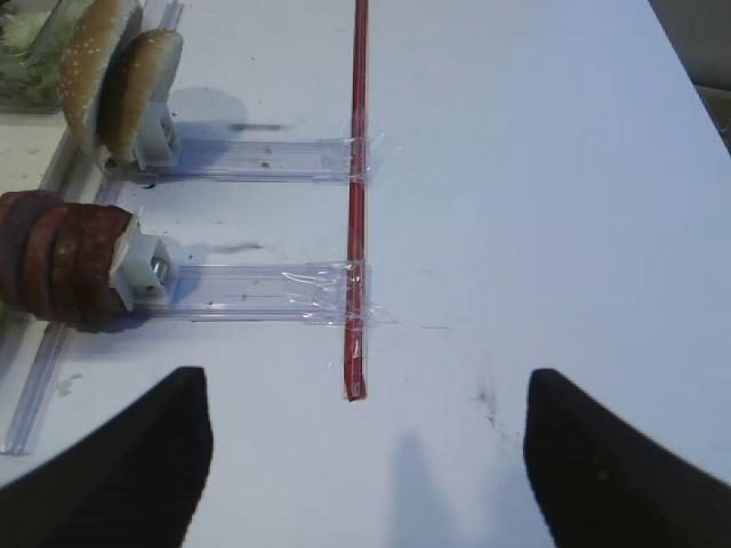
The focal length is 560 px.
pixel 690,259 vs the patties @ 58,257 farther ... pixel 690,259
